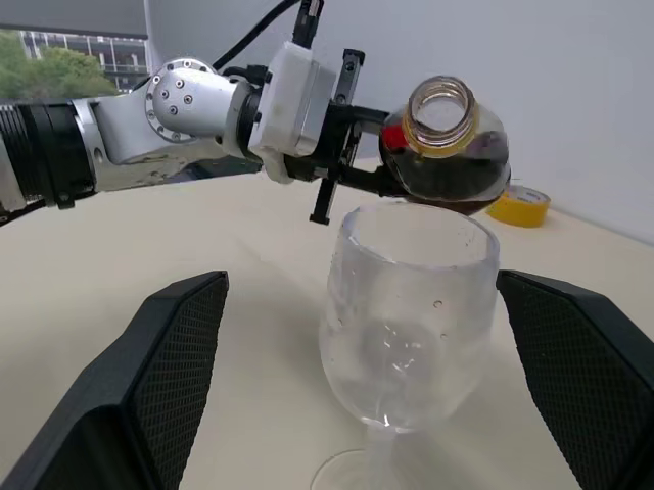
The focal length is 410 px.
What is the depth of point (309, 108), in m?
0.19
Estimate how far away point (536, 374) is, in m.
0.09
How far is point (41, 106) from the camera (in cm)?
23.7
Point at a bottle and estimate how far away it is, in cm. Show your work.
Position in the image: (444, 145)
Edges: (408, 190), (490, 111)
Size in the image = sqrt((490 - 408)^2 + (190 - 111)^2) = 114 px
Physical size ≈ 5.4 cm
Distance = focal length * physical size / size in the image = 410 * 5.4 / 114 = 19.4 cm
